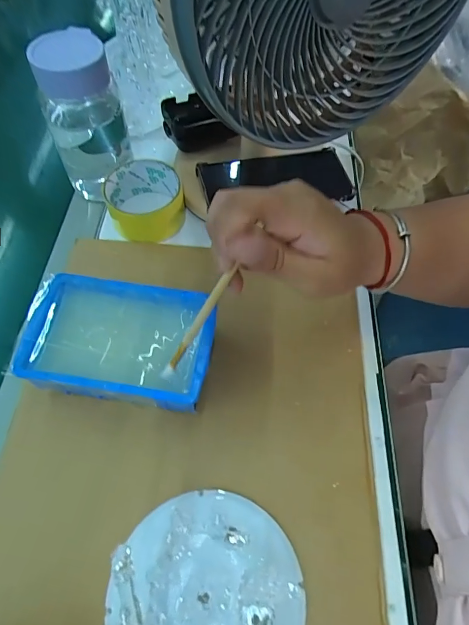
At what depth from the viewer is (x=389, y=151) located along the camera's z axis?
86.3cm

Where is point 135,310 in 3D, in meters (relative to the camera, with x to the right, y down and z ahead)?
(-0.085, -0.002, 0.339)

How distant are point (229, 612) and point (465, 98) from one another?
88.6cm

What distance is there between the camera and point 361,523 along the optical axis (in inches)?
11.84

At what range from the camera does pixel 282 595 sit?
0.876 ft

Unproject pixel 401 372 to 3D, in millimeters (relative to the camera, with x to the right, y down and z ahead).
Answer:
(203, 73, 482)

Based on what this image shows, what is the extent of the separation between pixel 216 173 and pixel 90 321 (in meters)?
0.228

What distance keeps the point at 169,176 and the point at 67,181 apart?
119 mm

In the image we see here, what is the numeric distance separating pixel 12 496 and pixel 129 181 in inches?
13.01

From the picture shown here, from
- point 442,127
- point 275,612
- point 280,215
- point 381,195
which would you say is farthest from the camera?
point 381,195

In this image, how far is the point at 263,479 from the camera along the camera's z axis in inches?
12.39

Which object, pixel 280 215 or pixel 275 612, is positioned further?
pixel 275 612

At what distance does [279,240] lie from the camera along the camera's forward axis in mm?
220

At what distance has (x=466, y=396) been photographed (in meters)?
0.252

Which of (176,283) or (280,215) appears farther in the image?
(176,283)

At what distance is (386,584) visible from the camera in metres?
0.284

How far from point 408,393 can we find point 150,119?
467mm

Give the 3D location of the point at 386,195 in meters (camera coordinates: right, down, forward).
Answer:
(0.368, -0.284, 0.957)

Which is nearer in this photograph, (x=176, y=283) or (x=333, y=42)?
(x=333, y=42)

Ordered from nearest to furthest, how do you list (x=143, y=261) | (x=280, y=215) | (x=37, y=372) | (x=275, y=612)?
(x=280, y=215) → (x=275, y=612) → (x=37, y=372) → (x=143, y=261)

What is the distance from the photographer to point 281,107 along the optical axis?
294 millimetres

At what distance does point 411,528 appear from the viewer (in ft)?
1.065

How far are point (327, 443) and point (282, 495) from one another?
58mm
